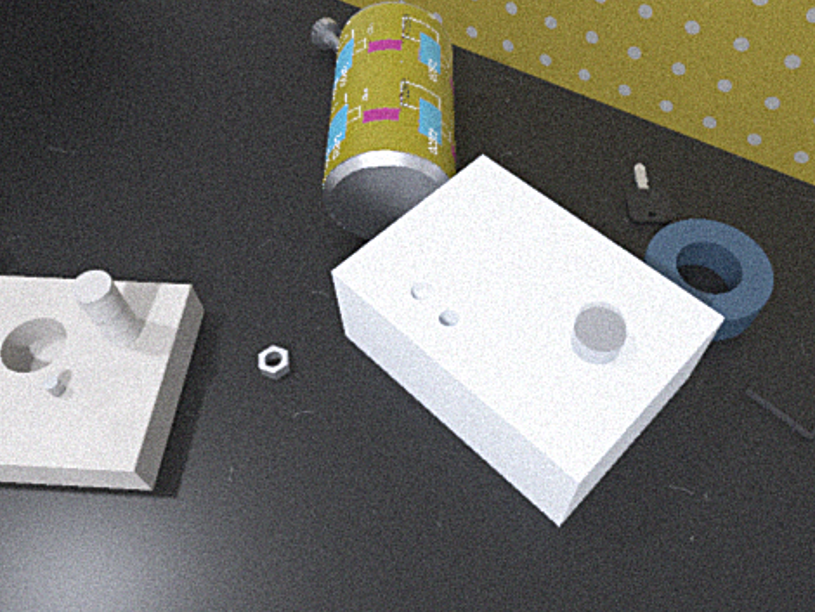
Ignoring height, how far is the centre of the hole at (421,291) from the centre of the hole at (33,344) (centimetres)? 17.5 centimeters.
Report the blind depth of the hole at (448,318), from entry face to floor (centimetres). 0.7 centimeters.
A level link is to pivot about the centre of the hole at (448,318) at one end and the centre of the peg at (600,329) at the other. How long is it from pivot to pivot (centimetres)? 6.0 centimeters.
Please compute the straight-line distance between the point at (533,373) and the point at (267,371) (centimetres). 12.8 centimeters.
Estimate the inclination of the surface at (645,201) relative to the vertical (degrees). 90°.
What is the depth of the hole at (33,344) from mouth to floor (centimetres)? 1.5 centimeters.
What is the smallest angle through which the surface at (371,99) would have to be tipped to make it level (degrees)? 13°.
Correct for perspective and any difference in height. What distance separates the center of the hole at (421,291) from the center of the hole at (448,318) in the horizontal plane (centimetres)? 1.7 centimeters.
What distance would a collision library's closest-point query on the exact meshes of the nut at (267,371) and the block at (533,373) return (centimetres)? 2.9 centimeters.
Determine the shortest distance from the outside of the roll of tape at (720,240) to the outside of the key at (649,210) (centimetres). 1.3 centimeters.
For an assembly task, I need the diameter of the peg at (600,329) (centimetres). 2.1 centimeters.
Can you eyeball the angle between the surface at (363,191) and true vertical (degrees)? 0°.
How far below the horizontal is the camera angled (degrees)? 57°.
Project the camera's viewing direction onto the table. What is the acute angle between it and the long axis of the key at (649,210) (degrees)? 4°.
